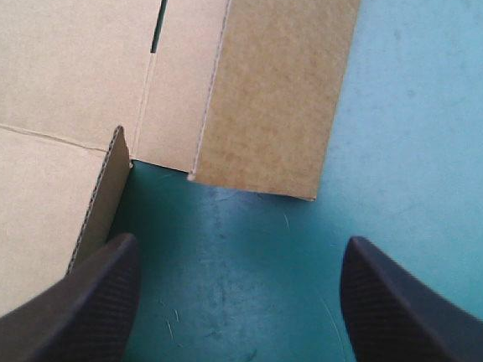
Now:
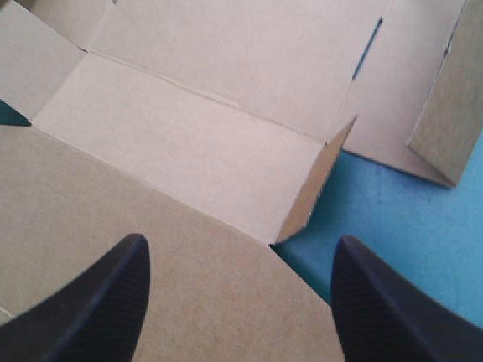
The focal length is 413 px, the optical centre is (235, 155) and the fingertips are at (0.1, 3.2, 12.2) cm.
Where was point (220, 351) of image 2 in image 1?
out of view
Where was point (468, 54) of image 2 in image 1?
out of view
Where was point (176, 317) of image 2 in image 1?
out of view
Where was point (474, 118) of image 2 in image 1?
[319, 93]
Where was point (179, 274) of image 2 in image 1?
out of view
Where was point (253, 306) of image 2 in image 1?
out of view
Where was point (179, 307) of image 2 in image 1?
out of view
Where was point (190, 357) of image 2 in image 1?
out of view
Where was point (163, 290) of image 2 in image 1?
out of view
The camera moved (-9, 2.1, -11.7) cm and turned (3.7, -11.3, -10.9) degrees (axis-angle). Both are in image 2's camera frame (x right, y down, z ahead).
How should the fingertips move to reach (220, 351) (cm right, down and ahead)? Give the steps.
In image 1: out of view, so can't triangulate
Depth by eye ≈ 32.5 cm
Right of the camera = (x − centre x) × depth ÷ focal length = (220 − 235) × 32.5 ÷ 413 = -1.2 cm
Down from the camera = (y − centre y) × depth ÷ focal length = (351 − 155) × 32.5 ÷ 413 = 15.4 cm
From the fingertips = (right, down, depth) − fingertips = (-1.2, 15.4, 32.5) − (0.1, 3.2, 12.2) = (-1.3, 12.2, 20.3) cm
Between the fingers? no
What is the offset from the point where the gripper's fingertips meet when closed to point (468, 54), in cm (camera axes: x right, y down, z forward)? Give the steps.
In image 1: out of view, so can't triangulate
Depth by eye ≈ 26.1 cm
Right of the camera ≈ 14.5 cm
Down from the camera ≈ -6.4 cm
From the fingertips = (right, down, depth) − fingertips = (14.5, -6.4, 26.1) − (0.1, 3.2, 12.2) = (14.4, -9.6, 13.9) cm
Between the fingers? no
